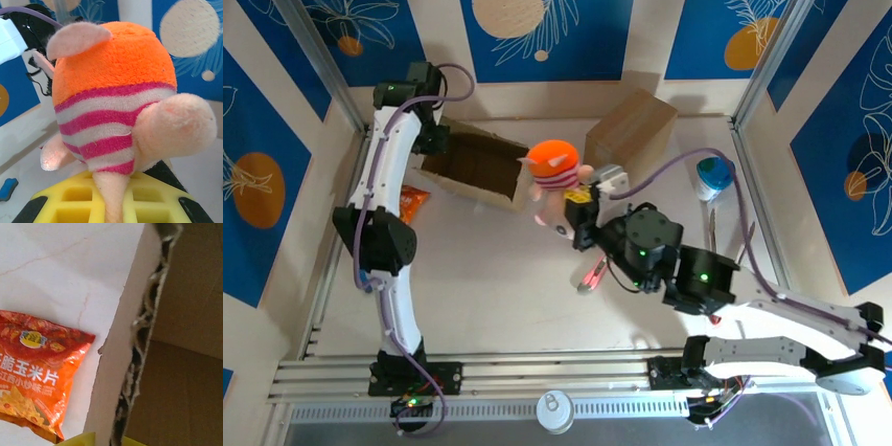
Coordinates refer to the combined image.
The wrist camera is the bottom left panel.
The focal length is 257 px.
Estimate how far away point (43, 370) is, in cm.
28.7
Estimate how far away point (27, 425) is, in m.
0.303
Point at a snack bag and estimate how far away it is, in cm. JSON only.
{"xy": [32, 374], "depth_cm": 28.8}
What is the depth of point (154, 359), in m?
0.229
